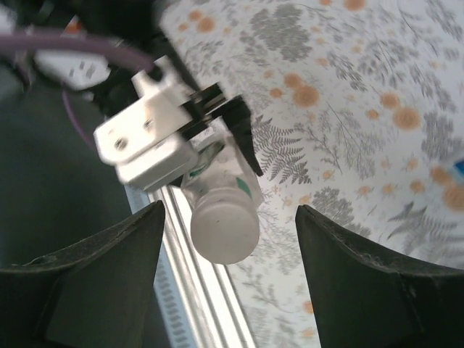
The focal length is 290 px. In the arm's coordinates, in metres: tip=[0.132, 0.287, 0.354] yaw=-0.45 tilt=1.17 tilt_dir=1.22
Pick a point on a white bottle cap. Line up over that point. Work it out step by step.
White bottle cap: pixel (225, 225)
Spot straight below the gripper: (231, 210)
Error right in the image ≈ -0.005 m
Error up in the image ≈ -0.007 m
Image right, in the arm's axes = (cos(yaw), sin(yaw)) = (cos(-0.45), sin(-0.45)) = (0.900, -0.435)
Image up, in the arm's axes = (-sin(yaw), cos(yaw)) = (0.435, 0.900)
Move = error right × image right + error up × image up = -0.005 × (0.900, -0.435) + (-0.007) × (0.435, 0.900) = (-0.008, -0.004) m
New position = tip + move = (0.132, 0.287) + (-0.008, -0.004) = (0.124, 0.283) m
Length of the move = √((-0.008)² + (-0.004)²) = 0.009 m
Lined up already (within 0.02 m)? 0.009 < 0.02, so yes
